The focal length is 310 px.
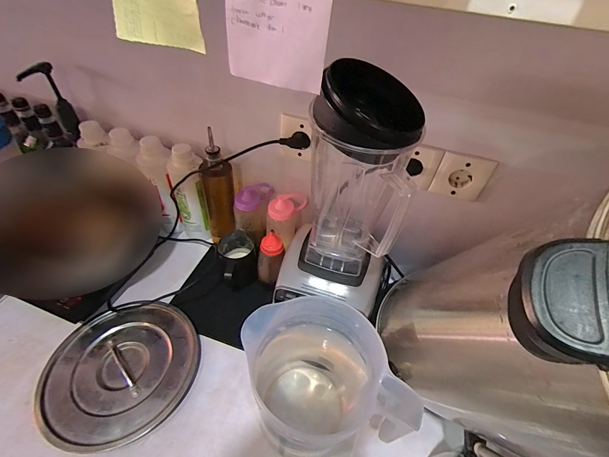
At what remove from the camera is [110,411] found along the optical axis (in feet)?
1.764

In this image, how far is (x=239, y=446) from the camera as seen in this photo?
1.713 feet

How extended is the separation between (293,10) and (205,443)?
2.046 feet

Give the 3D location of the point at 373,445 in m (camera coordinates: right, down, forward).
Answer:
(0.119, 0.371, 0.528)

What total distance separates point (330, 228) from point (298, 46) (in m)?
0.392

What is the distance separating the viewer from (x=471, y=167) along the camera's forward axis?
0.545 meters

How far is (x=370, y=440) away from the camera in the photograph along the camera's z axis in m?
0.531

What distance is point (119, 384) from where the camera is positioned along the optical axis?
22.30 inches

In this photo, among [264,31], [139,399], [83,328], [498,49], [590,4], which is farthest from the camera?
[83,328]

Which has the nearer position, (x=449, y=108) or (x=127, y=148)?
(x=449, y=108)

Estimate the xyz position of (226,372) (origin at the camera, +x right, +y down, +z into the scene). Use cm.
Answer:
(-15.2, 28.2, 60.1)

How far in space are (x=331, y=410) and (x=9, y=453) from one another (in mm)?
527

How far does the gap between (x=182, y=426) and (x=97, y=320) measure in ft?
0.966

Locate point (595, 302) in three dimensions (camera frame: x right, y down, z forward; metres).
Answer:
(0.155, 0.039, 0.164)

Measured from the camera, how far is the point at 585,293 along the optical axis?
0.167 m

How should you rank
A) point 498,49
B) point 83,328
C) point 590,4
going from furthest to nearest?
point 83,328 → point 498,49 → point 590,4

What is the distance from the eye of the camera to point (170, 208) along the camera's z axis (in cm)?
77.2

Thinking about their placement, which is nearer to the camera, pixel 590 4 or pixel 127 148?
pixel 590 4

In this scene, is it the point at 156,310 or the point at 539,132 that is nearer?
the point at 539,132

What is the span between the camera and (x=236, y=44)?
0.742 feet

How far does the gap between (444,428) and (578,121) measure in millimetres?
572

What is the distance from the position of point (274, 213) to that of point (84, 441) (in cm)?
51.3

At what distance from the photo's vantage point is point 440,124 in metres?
0.537
